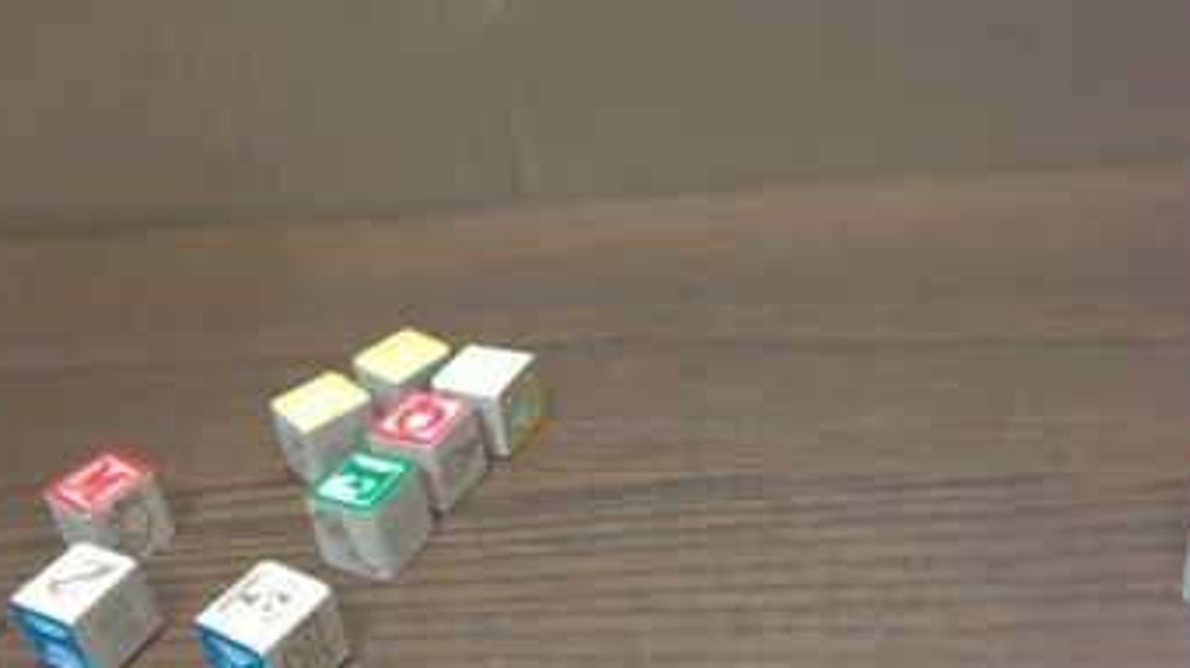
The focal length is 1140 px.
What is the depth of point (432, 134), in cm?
63.9
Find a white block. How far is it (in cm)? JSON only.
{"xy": [85, 613], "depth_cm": 35.3}
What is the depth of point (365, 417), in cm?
43.3
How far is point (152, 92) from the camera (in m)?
0.667
